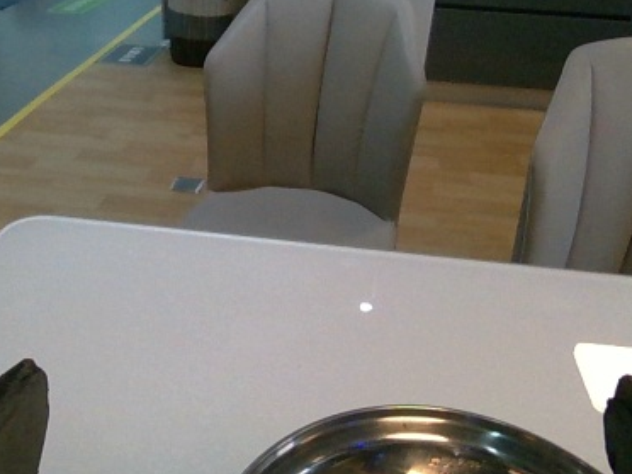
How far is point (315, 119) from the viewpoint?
1.487 m

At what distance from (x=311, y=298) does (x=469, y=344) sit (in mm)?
169

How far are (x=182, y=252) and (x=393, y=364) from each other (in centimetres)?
29.7

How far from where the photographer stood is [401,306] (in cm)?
72.9

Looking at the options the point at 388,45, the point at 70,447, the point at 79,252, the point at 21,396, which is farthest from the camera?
the point at 388,45

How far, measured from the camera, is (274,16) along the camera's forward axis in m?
1.396

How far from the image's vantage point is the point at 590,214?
1.142 m

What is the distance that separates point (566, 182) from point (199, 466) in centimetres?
80.9

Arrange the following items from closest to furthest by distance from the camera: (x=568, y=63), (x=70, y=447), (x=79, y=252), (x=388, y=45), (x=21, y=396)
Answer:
1. (x=21, y=396)
2. (x=70, y=447)
3. (x=79, y=252)
4. (x=568, y=63)
5. (x=388, y=45)

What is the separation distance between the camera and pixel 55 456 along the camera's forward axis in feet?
1.692

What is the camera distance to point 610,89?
1.076m

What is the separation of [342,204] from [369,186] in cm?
7.8

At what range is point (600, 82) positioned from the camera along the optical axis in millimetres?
1077

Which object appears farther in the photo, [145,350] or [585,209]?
[585,209]

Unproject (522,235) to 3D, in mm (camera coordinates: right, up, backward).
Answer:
(341, 2, -1156)

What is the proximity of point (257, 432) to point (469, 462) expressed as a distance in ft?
0.737

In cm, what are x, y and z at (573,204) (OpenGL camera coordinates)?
(41.3, 5.2, -112.6)

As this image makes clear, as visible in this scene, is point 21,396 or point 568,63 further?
point 568,63

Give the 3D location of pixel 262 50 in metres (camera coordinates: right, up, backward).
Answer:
(-0.113, 0.391, -1.421)

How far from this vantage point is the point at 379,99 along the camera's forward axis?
1.393m

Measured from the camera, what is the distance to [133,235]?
2.724 feet

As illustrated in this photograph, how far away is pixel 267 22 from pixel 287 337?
91.0 centimetres
